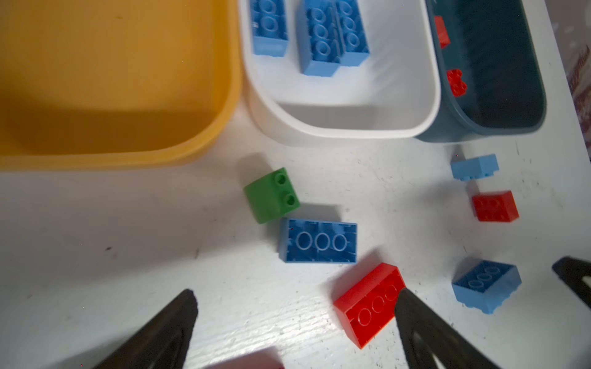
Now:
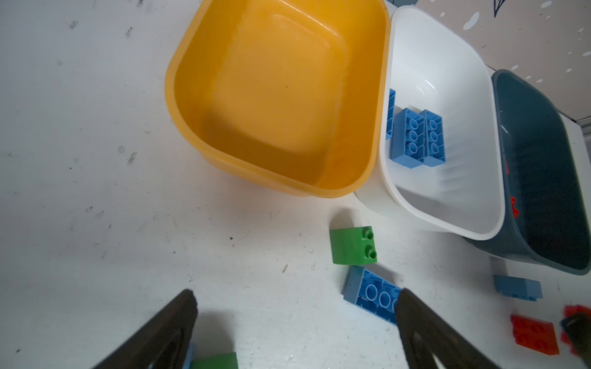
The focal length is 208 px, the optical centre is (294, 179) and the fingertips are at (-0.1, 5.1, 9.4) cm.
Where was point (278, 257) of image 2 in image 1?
[183, 244]
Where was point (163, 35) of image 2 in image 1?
out of view
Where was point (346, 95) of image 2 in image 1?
[213, 2]
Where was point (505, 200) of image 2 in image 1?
[440, 79]
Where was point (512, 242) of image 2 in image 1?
[457, 123]
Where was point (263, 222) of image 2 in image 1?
[150, 213]
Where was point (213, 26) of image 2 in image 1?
out of view
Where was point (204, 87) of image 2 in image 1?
out of view
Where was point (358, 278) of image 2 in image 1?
[285, 230]
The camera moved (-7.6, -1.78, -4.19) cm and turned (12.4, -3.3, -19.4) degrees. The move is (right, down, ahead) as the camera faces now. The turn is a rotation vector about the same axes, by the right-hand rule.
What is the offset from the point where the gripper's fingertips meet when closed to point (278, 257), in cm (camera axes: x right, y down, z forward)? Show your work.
Same point in image 1: (183, 244)
Lens distortion: small
Without the rotation = (183, 244) rotated by (-12.4, 3.3, 19.4) degrees = (167, 252)
Disparity in x = 167 - 278 = -111 px
Pixels from centre = 167 - 294 = -127 px
Depth = (focal length * move right - pixels from centre * move ahead) / disparity = (208 * (-7.6) - (-127) * (-4.19)) / (-111) = (-1580.8 - 532.13) / (-111) = -2112.93 / (-111) = 19.0 cm
Right of the camera: about -1.4 cm
Down from the camera: about 6.6 cm
Offset = (right, down, depth) - fingertips = (-1.4, 6.6, 19.0) - (-0.1, 5.1, 9.4) = (-1.3, 1.5, 9.6) cm
If I closed now, would that point be between the fingertips? no
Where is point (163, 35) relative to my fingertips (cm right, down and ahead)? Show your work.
Same point in image 1: out of view, so can't triangulate
Depth: about 20.5 cm
Right of the camera: about -12.9 cm
Down from the camera: about -13.3 cm
Offset = (right, down, depth) - fingertips = (-12.9, -13.3, 20.5) - (-0.1, 5.1, 9.4) = (-12.8, -18.4, 11.1) cm
If I closed now, would that point be between the fingertips? no
